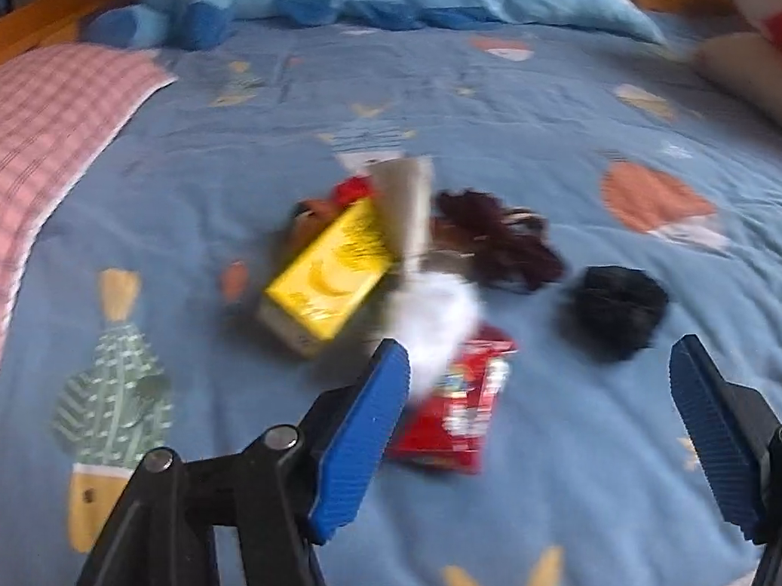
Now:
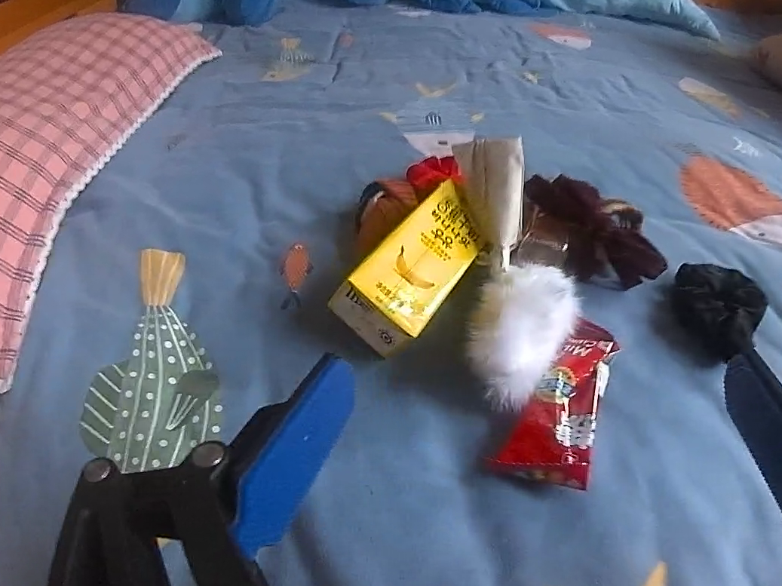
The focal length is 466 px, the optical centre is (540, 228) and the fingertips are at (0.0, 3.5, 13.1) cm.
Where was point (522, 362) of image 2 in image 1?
[416, 361]
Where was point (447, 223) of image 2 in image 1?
[363, 237]
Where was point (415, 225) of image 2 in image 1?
[330, 241]
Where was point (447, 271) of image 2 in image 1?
[358, 280]
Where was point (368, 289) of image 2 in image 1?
[285, 298]
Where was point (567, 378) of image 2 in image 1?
[461, 375]
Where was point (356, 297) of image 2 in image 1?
[275, 306]
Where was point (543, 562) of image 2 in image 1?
[441, 541]
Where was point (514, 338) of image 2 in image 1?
[408, 339]
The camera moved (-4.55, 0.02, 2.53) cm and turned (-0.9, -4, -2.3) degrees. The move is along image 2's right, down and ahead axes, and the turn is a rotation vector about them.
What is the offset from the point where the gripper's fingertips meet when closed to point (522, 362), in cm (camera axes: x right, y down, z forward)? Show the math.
Same point in image 1: (416, 361)
Lens distortion: too large to triangulate
Depth by eye ≈ 22.6 cm
Right of the camera ≈ -0.9 cm
Down from the camera ≈ 6.7 cm
Offset = (right, down, depth) − fingertips = (-0.9, 6.7, 22.6) − (0.0, 3.5, 13.1) = (-0.9, 3.2, 9.5) cm
Between the fingers? no
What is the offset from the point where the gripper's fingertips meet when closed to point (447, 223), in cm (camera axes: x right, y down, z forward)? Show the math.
Same point in image 1: (363, 237)
Lens distortion: too large to triangulate
Depth by eye ≈ 29.2 cm
Right of the camera = (x − centre x) × depth / focal length = (447 − 540) × 29.2 / 466 = -5.8 cm
Down from the camera = (y − centre y) × depth / focal length = (223 − 228) × 29.2 / 466 = -0.3 cm
Offset = (right, down, depth) − fingertips = (-5.8, -0.3, 29.2) − (0.0, 3.5, 13.1) = (-5.8, -3.8, 16.1) cm
Between the fingers? no
